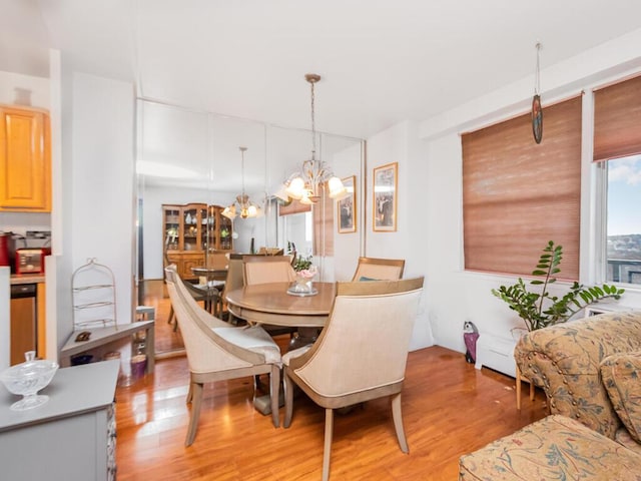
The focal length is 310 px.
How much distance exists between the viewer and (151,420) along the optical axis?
79.4 inches

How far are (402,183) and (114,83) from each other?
292 cm

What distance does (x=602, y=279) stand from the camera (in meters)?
2.34

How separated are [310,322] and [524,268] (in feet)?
6.85

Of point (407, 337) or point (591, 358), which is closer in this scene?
point (591, 358)

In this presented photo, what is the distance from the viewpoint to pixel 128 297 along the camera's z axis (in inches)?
107

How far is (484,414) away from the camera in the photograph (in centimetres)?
212

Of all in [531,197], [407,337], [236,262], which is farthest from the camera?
[236,262]

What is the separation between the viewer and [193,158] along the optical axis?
11.1 feet

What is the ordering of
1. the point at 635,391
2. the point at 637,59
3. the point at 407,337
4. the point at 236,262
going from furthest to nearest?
1. the point at 236,262
2. the point at 637,59
3. the point at 407,337
4. the point at 635,391

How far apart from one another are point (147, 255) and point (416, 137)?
313cm

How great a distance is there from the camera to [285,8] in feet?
5.93

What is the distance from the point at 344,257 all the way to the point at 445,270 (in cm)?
137

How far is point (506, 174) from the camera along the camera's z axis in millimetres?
2887

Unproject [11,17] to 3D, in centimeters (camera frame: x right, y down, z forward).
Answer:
(-169, -122, 170)

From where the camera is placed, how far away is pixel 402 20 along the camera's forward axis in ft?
6.25

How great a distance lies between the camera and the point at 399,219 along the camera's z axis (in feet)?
11.8

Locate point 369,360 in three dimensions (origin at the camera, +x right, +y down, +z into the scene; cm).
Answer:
(24, 60, 155)

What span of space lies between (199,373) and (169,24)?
213cm

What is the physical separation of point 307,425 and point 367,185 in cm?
297

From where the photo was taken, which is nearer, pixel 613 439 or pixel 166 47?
pixel 613 439

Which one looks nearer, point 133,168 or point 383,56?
point 383,56

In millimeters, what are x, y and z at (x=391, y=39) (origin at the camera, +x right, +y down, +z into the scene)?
(476, -1353, 2092)
